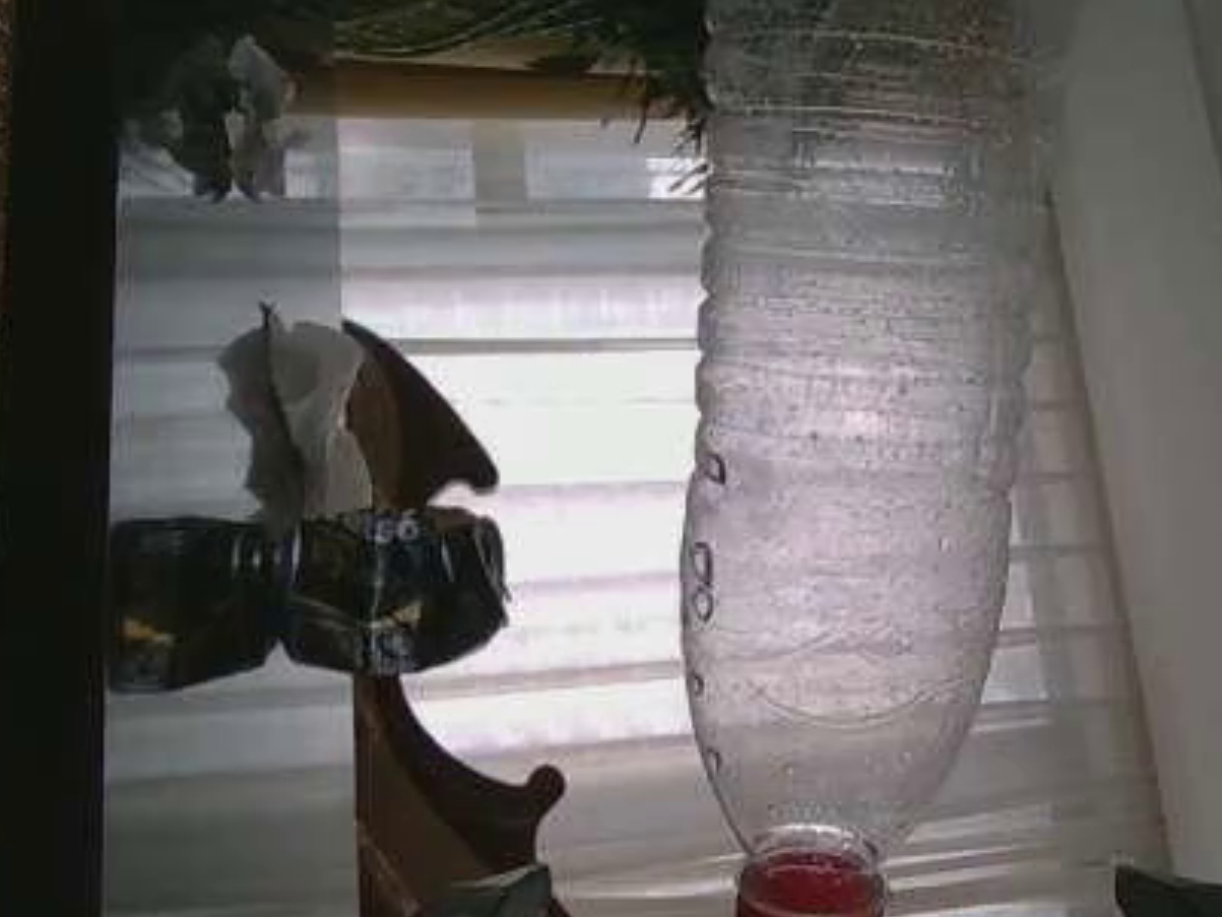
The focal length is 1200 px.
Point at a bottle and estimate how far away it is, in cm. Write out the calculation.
Location: (370, 592)
Edges: (302, 522), (308, 662)
Span in the image = sqrt((308 - 302)^2 + (662 - 522)^2) = 140 px
Real span ≈ 6.3 cm
Depth = focal length * real span / span in the image = 1200 * 6.3 / 140 = 54.0 cm
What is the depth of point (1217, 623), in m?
2.36
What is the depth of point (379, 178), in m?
2.82
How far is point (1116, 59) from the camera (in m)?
2.57
